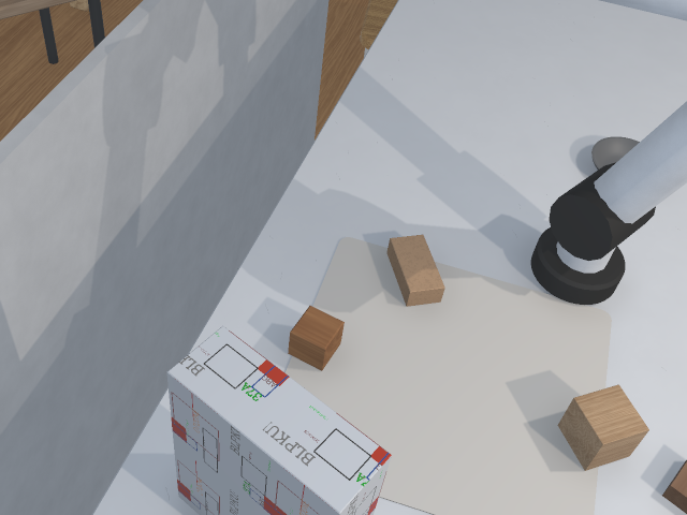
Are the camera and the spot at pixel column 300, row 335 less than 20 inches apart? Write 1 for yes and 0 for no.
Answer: 0
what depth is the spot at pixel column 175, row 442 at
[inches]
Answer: 26.8
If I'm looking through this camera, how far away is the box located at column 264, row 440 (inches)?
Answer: 22.8
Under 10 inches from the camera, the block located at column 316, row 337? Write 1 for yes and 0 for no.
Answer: 0
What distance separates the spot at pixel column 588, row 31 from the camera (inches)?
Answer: 53.5
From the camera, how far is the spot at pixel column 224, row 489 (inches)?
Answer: 26.3
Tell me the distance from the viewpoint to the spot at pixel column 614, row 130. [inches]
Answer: 46.9
